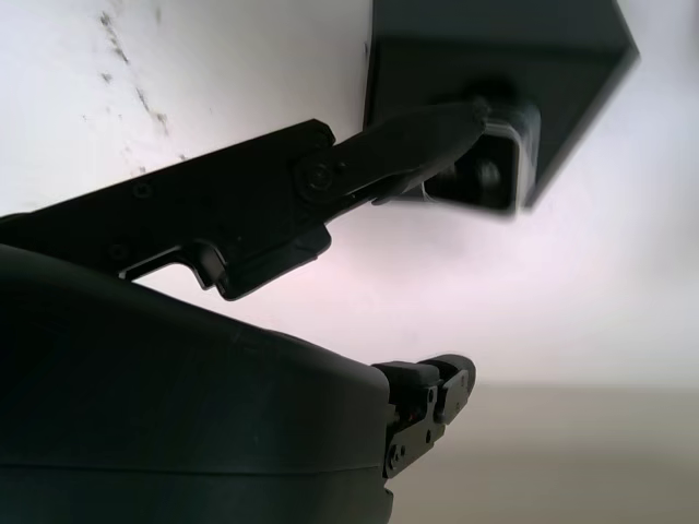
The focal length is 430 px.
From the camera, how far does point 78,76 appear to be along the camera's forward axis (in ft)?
0.653

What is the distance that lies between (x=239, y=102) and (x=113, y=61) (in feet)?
0.186

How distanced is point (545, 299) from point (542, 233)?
0.132 metres

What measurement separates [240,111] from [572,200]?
20.9 centimetres

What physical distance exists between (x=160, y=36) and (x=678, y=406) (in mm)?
908

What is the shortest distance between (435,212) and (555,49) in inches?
6.08

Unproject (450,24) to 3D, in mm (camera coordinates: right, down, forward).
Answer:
(30, -78, 139)

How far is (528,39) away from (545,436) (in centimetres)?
78.8

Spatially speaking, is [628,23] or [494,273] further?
[494,273]

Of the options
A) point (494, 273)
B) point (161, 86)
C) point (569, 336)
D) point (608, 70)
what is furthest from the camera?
point (569, 336)

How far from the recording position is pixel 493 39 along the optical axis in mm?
138

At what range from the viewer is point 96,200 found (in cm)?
7.0

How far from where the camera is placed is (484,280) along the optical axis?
0.382 meters

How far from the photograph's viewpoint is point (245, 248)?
81 millimetres

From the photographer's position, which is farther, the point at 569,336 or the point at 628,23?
the point at 569,336

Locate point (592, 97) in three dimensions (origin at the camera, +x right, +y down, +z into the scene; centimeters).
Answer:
(8.6, -6.1, 15.6)

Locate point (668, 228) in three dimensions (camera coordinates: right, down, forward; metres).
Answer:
(0.221, -0.024, 0.303)

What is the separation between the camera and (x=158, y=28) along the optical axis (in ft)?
0.582

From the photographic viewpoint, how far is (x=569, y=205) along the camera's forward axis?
0.918ft

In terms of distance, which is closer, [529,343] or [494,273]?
[494,273]

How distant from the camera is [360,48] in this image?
0.184 metres

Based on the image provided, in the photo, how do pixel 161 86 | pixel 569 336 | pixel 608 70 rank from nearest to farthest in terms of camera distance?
pixel 608 70 < pixel 161 86 < pixel 569 336

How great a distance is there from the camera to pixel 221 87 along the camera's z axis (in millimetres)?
203
